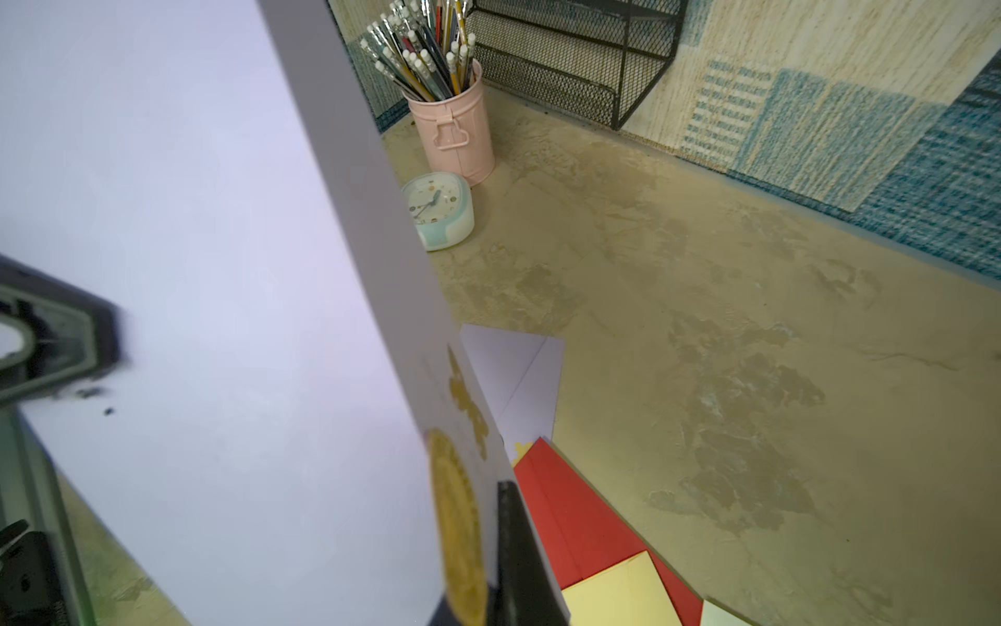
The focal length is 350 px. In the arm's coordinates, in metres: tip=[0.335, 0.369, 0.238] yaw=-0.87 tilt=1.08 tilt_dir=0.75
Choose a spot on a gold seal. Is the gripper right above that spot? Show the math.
Gold seal: at (458, 531)
Going straight down, the gripper lands at: (523, 552)
Gap right in the image ≈ -0.005 m
Gap up in the image ≈ -0.008 m, ignoring height (the point only appears above the landing spot because of the viewpoint)
Image right, in the arm's axes = (cos(yaw), sin(yaw)) = (cos(-0.87), sin(-0.87)) = (0.645, -0.764)
Image up, in the arm's axes = (-sin(yaw), cos(yaw)) = (0.764, 0.645)
Move = gap right · image right + gap up · image up = -0.005 · (0.645, -0.764) + (-0.008) · (0.764, 0.645) = (-0.009, -0.001) m
New position = tip + move = (0.335, 0.369) + (-0.009, -0.001) = (0.326, 0.368) m
Distance to move = √((-0.009)² + (-0.001)²) = 0.009 m
Lined up (within 0.02 m)? 0.009 < 0.02, so yes
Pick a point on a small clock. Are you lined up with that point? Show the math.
Small clock: at (438, 212)
Going straight down, the gripper lands at: (523, 552)
Gap right in the image ≈ -0.086 m
Gap up in the image ≈ 0.316 m
Image right, in the arm's axes = (cos(yaw), sin(yaw)) = (cos(-0.87), sin(-0.87)) = (0.645, -0.764)
Image up, in the arm's axes = (-sin(yaw), cos(yaw)) = (0.764, 0.645)
Move = gap right · image right + gap up · image up = -0.086 · (0.645, -0.764) + 0.316 · (0.764, 0.645) = (0.186, 0.270) m
New position = tip + move = (0.335, 0.369) + (0.186, 0.270) = (0.521, 0.639) m
Distance to move = √(0.186² + 0.270²) = 0.328 m
Lined up (within 0.02 m)? 0.328 ≥ 0.02, so no
